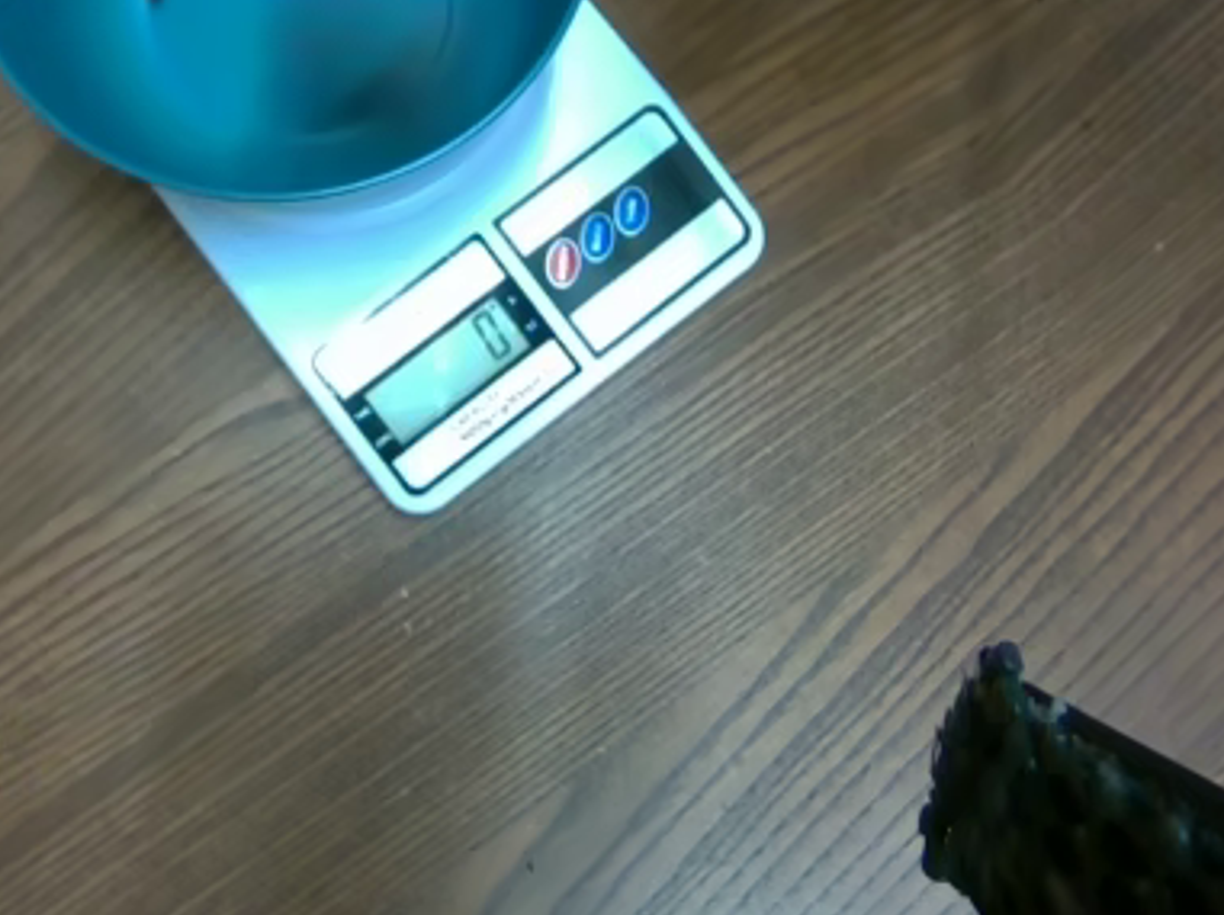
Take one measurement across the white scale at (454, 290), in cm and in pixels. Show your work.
Real size ≈ 15.1 cm
Opposite edges: (288, 362), (656, 88)
Size in pixels = √((656 − 288)² + (362 − 88)²) = 459 px
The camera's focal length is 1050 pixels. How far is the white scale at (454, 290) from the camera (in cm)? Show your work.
Distance = focal length × real size ÷ size in pixels = 1050 × 15.1 ÷ 459 = 34.5 cm
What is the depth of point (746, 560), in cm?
34.6
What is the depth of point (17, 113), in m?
0.36
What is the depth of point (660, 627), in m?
0.34
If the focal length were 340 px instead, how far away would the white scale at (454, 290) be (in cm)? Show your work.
Distance = focal length × real size ÷ size in pixels = 340 × 15.1 ÷ 459 = 11.2 cm
